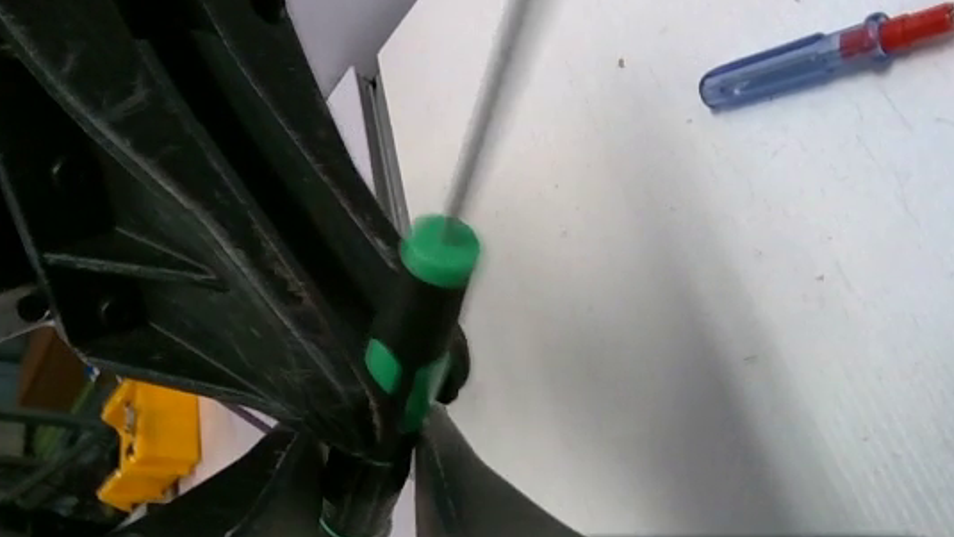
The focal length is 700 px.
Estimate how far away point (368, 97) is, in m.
0.69
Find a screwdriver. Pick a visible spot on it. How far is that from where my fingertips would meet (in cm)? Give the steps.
Where the fingertips would meet: at (372, 413), depth ~ 14.9 cm
Screwdriver: at (812, 61), depth ~ 30.0 cm
Forward = object depth - fingertip depth = 30.0 - 14.9 = 15.1 cm
Right of the fingertips ~ 18.4 cm
Down from the fingertips ~ -13.5 cm
Distance = sqrt(forward**2 + right**2 + down**2) = sqrt(15.1**2 + 18.4**2 + (-13.5)**2) = 27.4 cm
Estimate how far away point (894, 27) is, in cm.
27.4
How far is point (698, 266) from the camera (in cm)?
34.3
